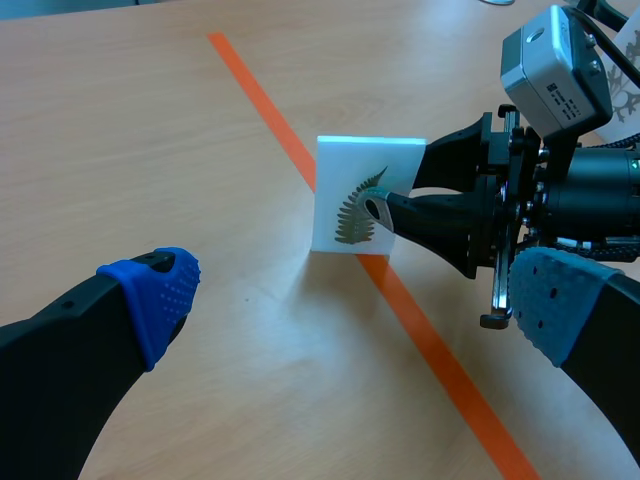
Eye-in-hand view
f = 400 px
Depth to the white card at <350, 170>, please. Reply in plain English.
The distance from the camera to the white card at <350, 170> is 9.7 in.

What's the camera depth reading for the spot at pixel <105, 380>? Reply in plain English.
The camera sees the spot at pixel <105, 380> at a depth of 3.2 in.

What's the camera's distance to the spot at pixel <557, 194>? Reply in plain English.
From the lens, the spot at pixel <557, 194> is about 7.9 in away.

